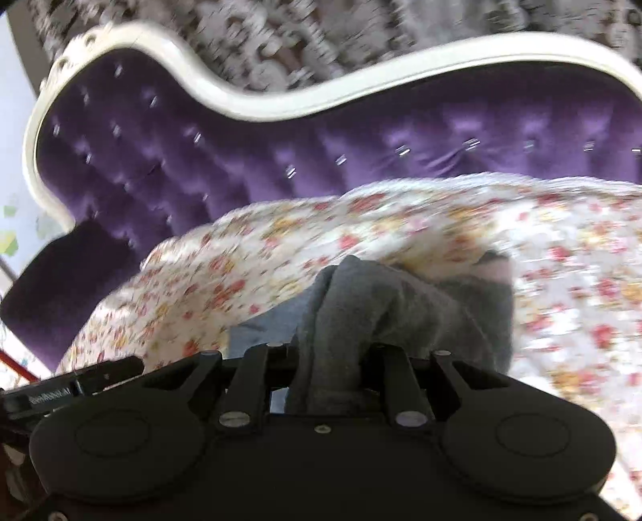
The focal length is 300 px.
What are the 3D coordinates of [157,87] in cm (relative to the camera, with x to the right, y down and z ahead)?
(-29.8, -31.9, 40.6)

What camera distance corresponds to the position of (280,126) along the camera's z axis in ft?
1.401

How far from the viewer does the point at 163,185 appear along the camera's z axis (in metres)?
0.501

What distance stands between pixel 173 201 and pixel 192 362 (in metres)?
0.528

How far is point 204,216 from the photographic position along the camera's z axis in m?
0.535

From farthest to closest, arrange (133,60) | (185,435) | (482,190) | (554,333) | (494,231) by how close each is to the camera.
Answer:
(133,60) → (482,190) → (494,231) → (554,333) → (185,435)

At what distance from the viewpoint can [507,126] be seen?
0.289m

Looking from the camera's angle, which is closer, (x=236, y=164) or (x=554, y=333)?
(x=554, y=333)

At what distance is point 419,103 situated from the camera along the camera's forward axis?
326 mm

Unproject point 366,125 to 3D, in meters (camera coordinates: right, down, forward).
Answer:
(0.057, -0.189, 0.372)

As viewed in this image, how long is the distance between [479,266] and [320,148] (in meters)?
0.283

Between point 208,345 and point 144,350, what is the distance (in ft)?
0.370

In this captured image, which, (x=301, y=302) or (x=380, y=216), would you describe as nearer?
(x=301, y=302)

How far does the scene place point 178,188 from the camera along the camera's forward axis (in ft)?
1.656

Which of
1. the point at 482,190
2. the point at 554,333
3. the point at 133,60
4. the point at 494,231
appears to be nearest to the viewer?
the point at 554,333

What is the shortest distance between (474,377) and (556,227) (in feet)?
0.880

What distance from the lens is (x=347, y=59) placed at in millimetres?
357

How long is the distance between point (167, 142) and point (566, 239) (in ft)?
1.993

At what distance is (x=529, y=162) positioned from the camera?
0.987 ft

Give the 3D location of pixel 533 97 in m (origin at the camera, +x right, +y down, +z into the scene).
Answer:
(0.254, -0.204, 0.254)

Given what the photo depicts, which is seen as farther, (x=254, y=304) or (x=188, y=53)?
(x=188, y=53)

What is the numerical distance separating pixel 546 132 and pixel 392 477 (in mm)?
403

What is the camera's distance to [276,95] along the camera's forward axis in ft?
1.361
